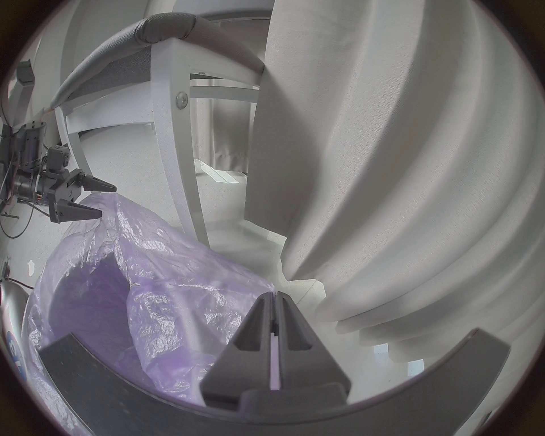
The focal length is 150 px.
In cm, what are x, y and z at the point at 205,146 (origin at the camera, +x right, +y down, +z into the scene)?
(-30.4, -33.0, 58.6)

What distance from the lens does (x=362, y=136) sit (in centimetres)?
13.2

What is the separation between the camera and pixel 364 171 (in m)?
0.145

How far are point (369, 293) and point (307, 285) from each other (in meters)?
0.217

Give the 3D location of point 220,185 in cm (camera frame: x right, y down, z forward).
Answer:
(-22.2, -14.6, 60.2)

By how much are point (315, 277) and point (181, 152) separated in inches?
14.63

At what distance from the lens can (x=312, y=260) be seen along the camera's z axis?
11.21 inches

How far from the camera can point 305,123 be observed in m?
0.227

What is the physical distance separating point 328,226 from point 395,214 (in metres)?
0.098

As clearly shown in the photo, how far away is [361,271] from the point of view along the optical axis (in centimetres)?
21.5

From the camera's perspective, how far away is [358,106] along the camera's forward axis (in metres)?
0.136

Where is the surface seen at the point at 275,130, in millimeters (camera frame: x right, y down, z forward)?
(5, -170, 252)

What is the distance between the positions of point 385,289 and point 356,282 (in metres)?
0.058

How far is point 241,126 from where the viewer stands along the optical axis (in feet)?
1.608

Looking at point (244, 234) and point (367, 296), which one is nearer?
point (367, 296)

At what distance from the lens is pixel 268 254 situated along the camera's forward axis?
1.404 ft

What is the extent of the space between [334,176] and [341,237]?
0.339ft

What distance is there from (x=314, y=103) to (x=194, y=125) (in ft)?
2.007

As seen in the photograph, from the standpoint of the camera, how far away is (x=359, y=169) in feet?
0.476

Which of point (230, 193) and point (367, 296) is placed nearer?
point (367, 296)

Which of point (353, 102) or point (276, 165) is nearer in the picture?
point (353, 102)

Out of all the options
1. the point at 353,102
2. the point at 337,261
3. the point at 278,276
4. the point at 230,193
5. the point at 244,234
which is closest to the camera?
the point at 353,102

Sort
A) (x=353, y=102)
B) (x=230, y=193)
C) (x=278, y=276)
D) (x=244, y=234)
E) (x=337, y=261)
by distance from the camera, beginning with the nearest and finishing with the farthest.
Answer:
(x=353, y=102), (x=337, y=261), (x=278, y=276), (x=244, y=234), (x=230, y=193)
